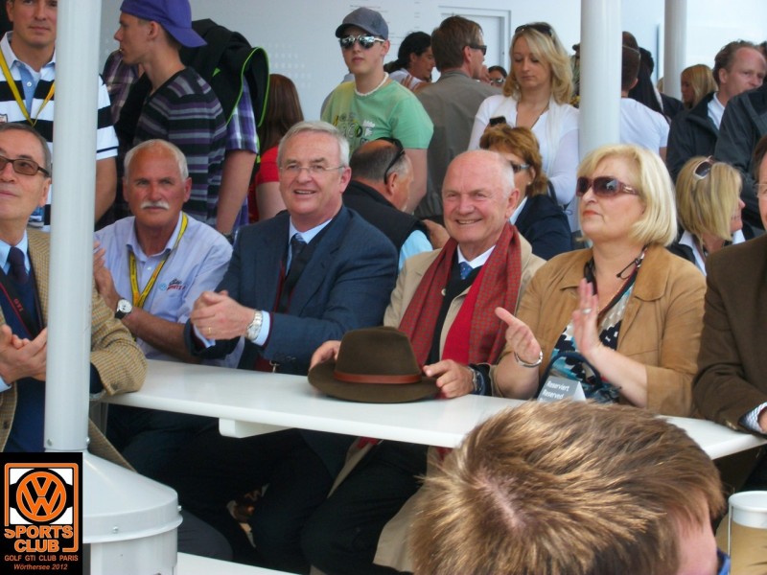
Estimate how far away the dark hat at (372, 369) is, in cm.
519.0
